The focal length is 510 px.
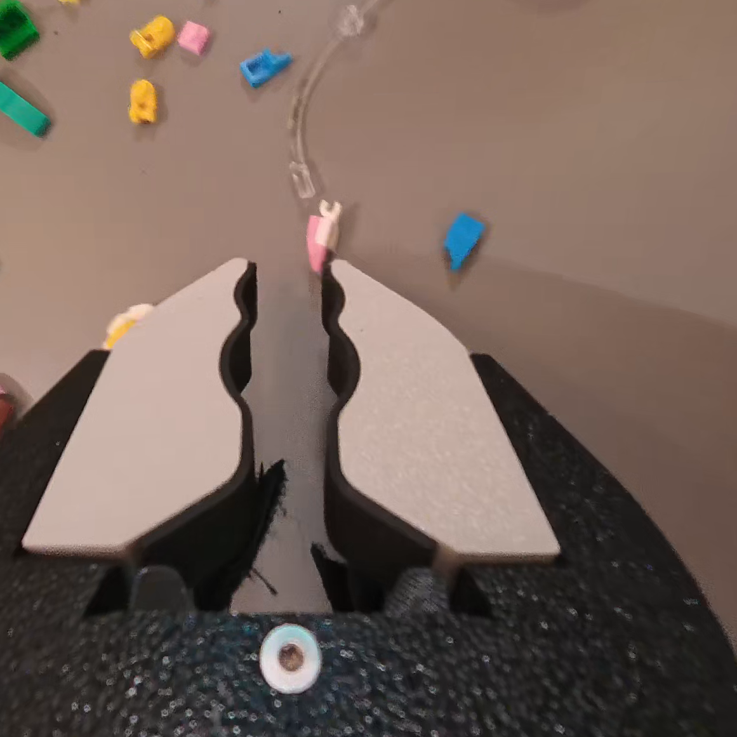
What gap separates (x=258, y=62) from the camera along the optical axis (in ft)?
0.50

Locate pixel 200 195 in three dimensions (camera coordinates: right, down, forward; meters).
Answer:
(-0.058, -0.058, 0.156)

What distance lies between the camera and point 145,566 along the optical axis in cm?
6.3

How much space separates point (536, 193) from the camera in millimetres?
156

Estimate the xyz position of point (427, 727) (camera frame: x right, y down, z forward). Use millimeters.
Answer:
(4, 31, 51)

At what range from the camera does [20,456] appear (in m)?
0.07

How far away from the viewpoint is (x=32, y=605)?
0.06 metres

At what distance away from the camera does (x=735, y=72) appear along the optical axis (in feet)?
0.51

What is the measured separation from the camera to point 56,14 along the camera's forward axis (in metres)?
0.15

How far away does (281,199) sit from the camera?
15.6 centimetres

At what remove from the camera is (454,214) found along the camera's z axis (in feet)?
0.51

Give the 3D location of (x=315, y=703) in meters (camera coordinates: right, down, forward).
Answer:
(-0.006, 0.030, 0.051)
